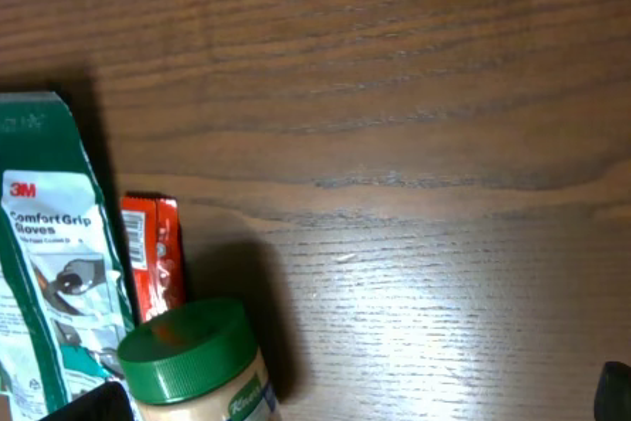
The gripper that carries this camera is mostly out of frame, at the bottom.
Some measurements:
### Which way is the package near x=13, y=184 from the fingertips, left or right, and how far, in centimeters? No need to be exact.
19 centimeters to the left.

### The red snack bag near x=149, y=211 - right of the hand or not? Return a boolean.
False

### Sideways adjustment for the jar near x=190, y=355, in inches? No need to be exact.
3 inches to the left.

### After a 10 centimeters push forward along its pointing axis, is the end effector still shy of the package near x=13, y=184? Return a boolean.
True

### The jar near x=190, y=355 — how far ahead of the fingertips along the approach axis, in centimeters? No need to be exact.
10 centimeters.

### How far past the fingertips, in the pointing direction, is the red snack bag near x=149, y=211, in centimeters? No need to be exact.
16 centimeters.

